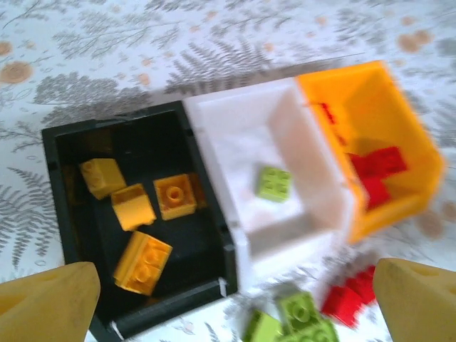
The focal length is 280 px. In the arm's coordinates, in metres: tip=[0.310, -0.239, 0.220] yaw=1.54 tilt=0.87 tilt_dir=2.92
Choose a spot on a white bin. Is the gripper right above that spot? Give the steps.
White bin: pixel (236, 120)
Going straight down, the gripper lands at: (195, 282)
Offset right in the image ~ 0.040 m
Offset up in the image ~ 0.168 m
Image right, in the arm's axes = (cos(yaw), sin(yaw)) = (cos(1.54), sin(1.54)) = (0.031, 1.000)
Image up, in the arm's axes = (-sin(yaw), cos(yaw)) = (-1.000, 0.031)
Move = offset right * image right + offset up * image up = 0.040 * (0.031, 1.000) + 0.168 * (-1.000, 0.031) = (-0.167, 0.045) m
Target = tip + move = (0.310, -0.239) + (-0.167, 0.045) = (0.143, -0.194) m
Distance to move = sqrt((-0.167)**2 + 0.045**2) = 0.173 m
Lined up (within 0.02 m)? 0.173 >= 0.02, so no
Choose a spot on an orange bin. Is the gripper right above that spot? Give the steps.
Orange bin: pixel (400, 107)
Going straight down, the gripper lands at: (195, 282)
Offset right in the image ~ 0.219 m
Offset up in the image ~ 0.178 m
Image right, in the arm's axes = (cos(yaw), sin(yaw)) = (cos(1.54), sin(1.54)) = (0.031, 1.000)
Image up, in the arm's axes = (-sin(yaw), cos(yaw)) = (-1.000, 0.031)
Move = offset right * image right + offset up * image up = 0.219 * (0.031, 1.000) + 0.178 * (-1.000, 0.031) = (-0.171, 0.225) m
Target = tip + move = (0.310, -0.239) + (-0.171, 0.225) = (0.139, -0.014) m
Distance to move = sqrt((-0.171)**2 + 0.225**2) = 0.283 m
Lined up (within 0.02 m)? 0.283 >= 0.02, so no
